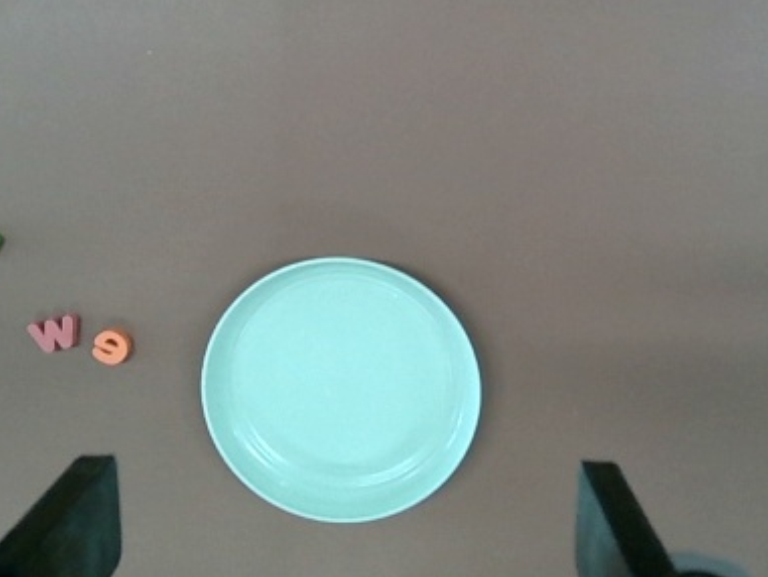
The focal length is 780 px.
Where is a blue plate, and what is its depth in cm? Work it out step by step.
Pixel: (341, 384)
Edges: (202, 390), (478, 390)
Size in pixels = 478 - 202 = 276 px
Real size ≈ 19.6 cm
Distance = focal length · real size / size in pixels = 780 · 19.6 / 276 = 55.4 cm
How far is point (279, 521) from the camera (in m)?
0.593
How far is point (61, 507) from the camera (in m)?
0.127
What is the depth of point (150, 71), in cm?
54.7
